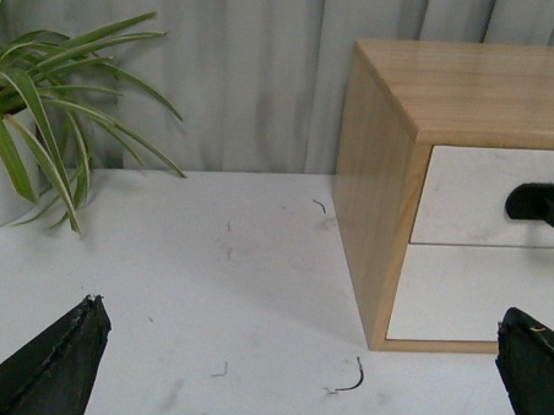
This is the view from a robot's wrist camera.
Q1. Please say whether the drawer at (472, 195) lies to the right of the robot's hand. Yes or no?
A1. yes

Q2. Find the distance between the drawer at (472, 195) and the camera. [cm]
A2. approx. 34 cm

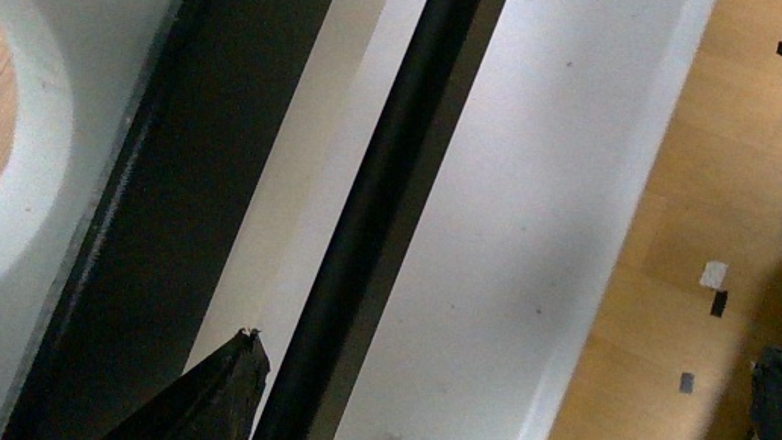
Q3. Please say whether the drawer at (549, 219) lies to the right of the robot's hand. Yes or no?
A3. yes

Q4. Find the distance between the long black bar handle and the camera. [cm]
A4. approx. 9 cm

